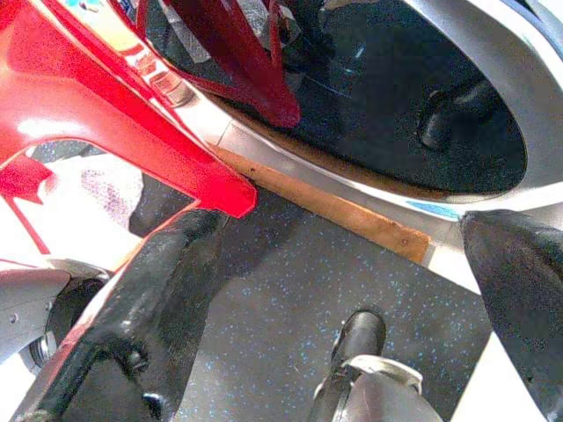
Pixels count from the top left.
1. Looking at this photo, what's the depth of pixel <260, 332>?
614 millimetres
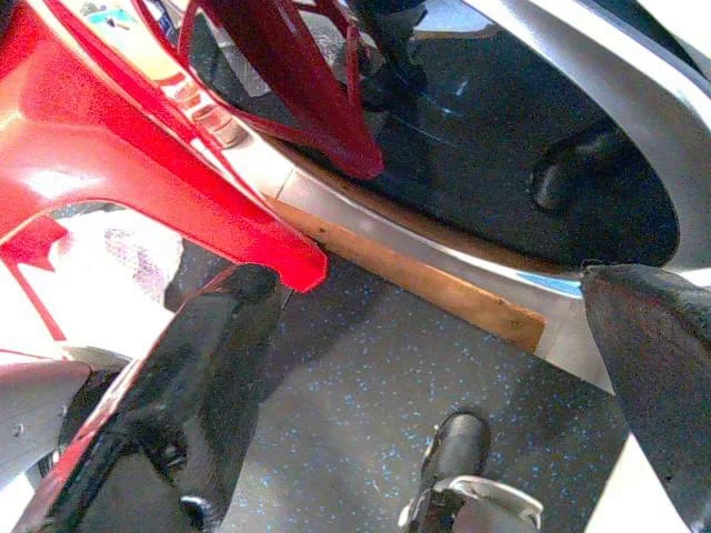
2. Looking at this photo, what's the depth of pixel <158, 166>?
331 millimetres
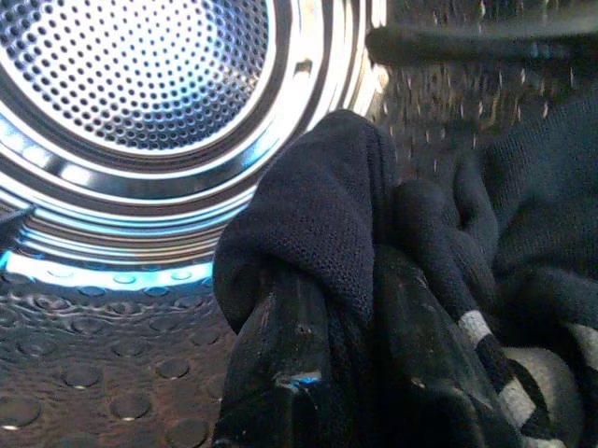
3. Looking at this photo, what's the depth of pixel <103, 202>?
454 millimetres
